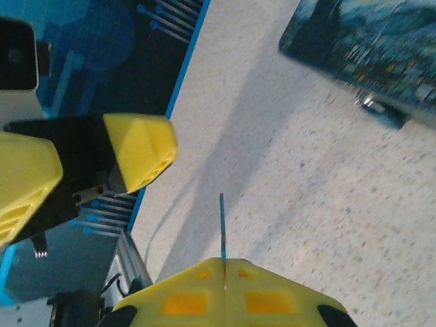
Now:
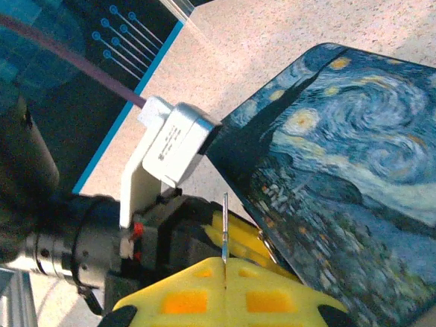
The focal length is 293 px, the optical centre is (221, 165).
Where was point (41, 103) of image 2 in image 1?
[108, 84]
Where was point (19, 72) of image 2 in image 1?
[85, 60]
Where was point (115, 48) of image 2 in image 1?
[160, 16]
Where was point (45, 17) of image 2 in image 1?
[95, 3]
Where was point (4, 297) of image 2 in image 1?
[116, 256]
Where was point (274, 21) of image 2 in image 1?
out of view
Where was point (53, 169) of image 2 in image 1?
moved
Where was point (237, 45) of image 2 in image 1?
out of view
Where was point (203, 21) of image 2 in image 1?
out of view
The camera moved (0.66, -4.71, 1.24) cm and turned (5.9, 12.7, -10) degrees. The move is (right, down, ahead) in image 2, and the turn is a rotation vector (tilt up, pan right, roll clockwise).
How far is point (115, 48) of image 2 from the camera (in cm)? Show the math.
Match in image 1: (160, 16)
Lens distortion: small
Without the rotation = (160, 16) rotated by (-5.9, -12.7, 10) degrees = (119, 30)
Disparity in y = 30 - 48 = -18 px
Pixels from centre = 30 - 165 = -135 px
Depth = (focal length · move down - pixels from centre · move ahead) / disparity = (293 · (-4.71) - (-135) · 1.24) / (-18) = (-1380.03 - (-167.4)) / (-18) = -1212.63 / (-18) = 67.4 cm
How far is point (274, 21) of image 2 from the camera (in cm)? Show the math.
Match in image 1: out of view, so can't triangulate
Depth by eye ≈ 43.3 cm
